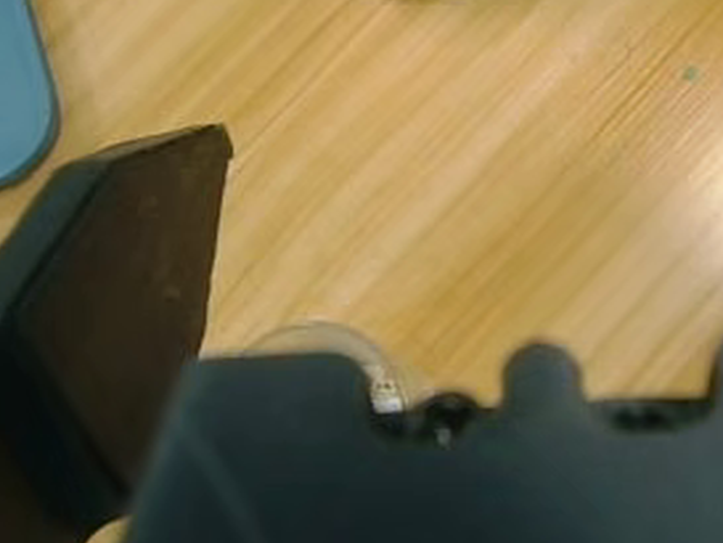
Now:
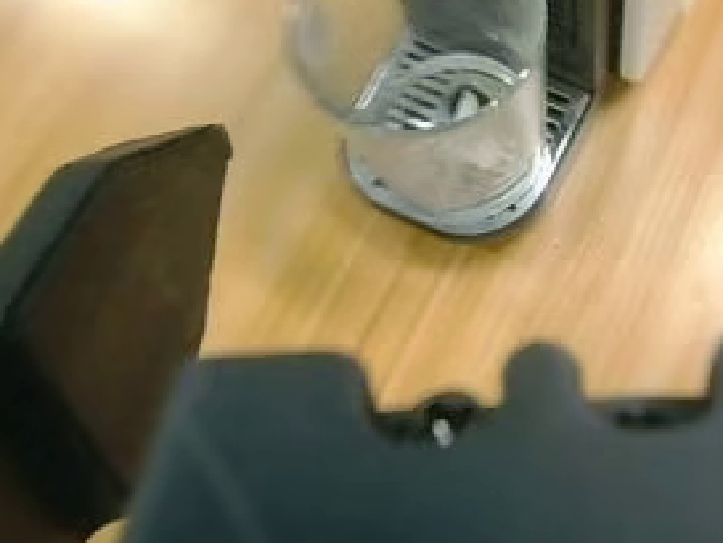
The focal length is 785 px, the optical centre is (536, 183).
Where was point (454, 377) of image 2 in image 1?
[378, 71]
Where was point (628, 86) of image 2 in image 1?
out of view
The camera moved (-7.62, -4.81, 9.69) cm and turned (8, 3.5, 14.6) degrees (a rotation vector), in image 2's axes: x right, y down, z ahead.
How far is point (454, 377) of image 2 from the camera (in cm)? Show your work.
Match in image 1: (378, 71)
Lens distortion: small
Corrected for the turn = (378, 71) rotated by (-8, -3.5, -14.6) degrees = (320, 229)
Disparity in y = 229 − 377 = -148 px
Pixels from centre = 229 − 183 = 46 px
Depth = (focal length × move down − pixels from centre × move ahead) ÷ disparity = (785 × (-4.81) − 46 × 9.69) ÷ (-148) = (-3775.85 − 445.74) ÷ (-148) = -4221.59 ÷ (-148) = 28.5 cm
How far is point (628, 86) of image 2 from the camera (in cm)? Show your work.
Match in image 1: out of view, so can't triangulate
Estimated depth ≈ 32.7 cm
